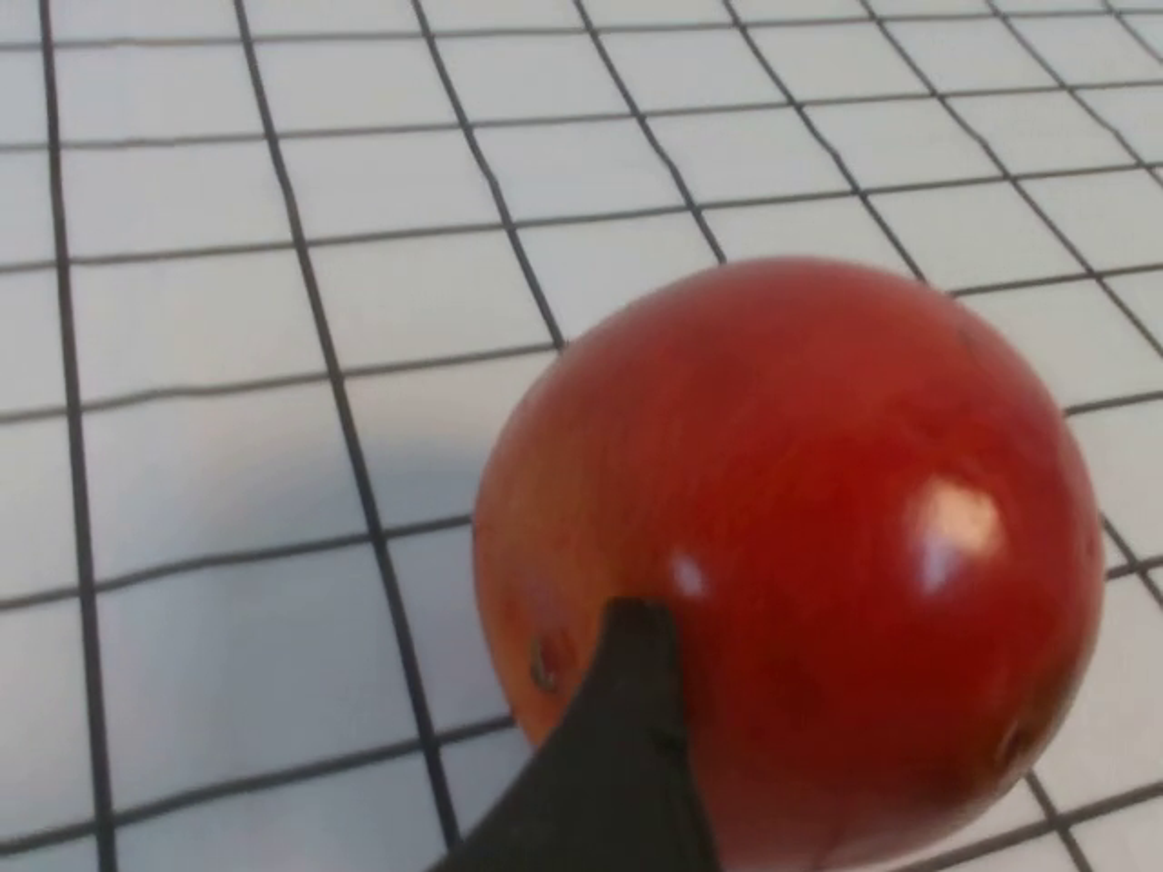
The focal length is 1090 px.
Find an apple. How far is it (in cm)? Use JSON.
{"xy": [796, 453], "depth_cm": 10.9}
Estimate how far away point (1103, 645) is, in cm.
20.9
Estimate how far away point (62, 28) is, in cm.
28.6
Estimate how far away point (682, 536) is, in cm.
11.0
